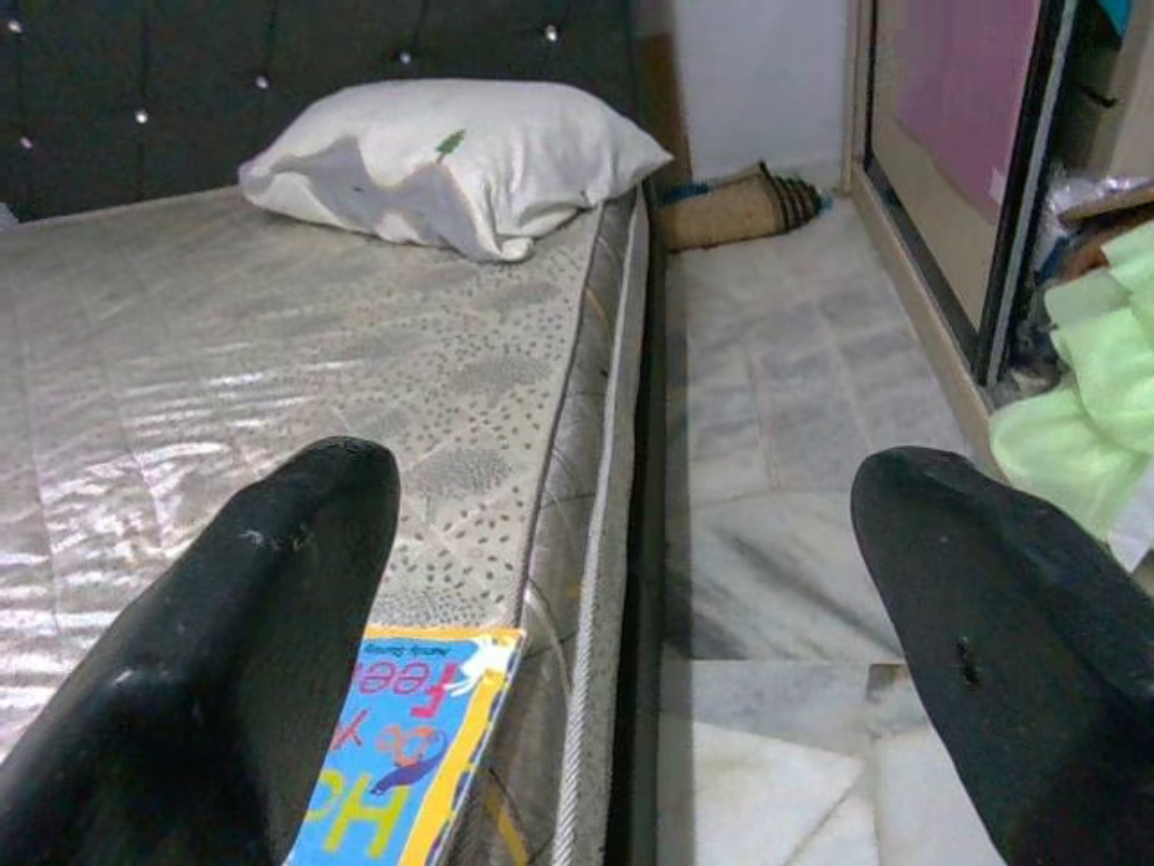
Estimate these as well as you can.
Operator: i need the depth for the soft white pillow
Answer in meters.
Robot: 0.933
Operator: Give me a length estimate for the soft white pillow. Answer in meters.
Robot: 0.676
